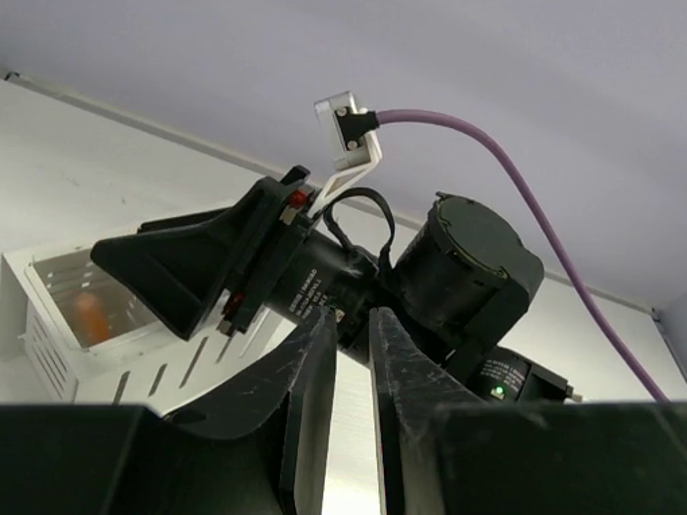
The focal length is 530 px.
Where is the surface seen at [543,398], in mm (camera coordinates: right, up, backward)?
(120, -84, -308)

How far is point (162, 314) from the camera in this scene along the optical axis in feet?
0.973

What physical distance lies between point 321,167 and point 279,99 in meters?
0.121

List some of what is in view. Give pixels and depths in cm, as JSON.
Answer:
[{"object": "box", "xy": [58, 332], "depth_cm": 33.0}]

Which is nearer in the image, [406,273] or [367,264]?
[406,273]

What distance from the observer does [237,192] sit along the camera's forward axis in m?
0.690

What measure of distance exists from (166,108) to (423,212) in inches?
16.17

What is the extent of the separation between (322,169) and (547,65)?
1.120ft

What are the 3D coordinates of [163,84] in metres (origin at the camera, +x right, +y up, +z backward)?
(-0.233, 0.225, -0.695)

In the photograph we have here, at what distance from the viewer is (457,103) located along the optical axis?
0.715 m

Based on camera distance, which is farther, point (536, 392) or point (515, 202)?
point (515, 202)

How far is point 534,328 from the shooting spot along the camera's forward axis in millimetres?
778

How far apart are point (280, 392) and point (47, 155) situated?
1.989 ft

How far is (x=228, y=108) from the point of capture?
72.0 centimetres

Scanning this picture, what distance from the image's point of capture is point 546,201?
83.4 centimetres

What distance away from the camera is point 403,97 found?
0.710 m

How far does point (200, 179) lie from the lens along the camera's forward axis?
674 mm

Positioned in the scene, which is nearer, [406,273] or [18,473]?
[18,473]
